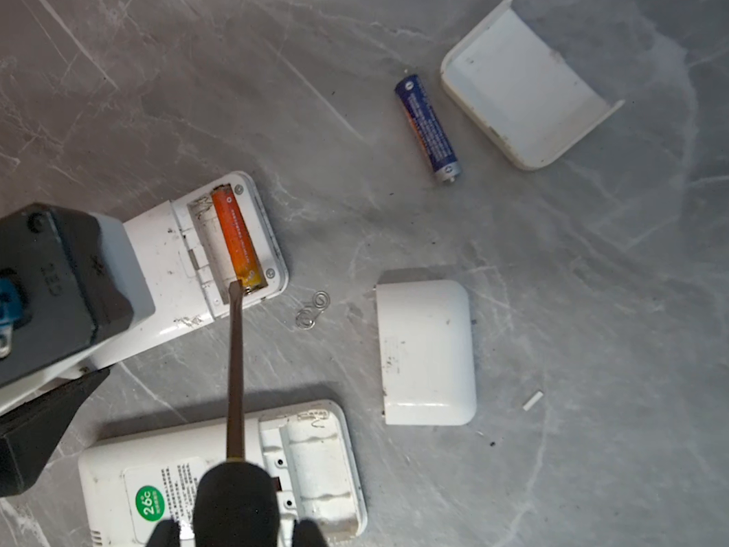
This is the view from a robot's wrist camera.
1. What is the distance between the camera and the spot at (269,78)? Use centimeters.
21.0 centimeters.
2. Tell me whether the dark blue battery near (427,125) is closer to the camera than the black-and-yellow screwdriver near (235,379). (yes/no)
No.
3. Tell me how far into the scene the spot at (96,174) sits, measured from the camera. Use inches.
8.3 inches.
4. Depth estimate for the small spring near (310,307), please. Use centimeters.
20.7 centimeters.
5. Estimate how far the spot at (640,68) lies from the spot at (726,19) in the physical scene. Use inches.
1.1 inches.
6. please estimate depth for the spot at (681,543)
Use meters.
0.201 meters.
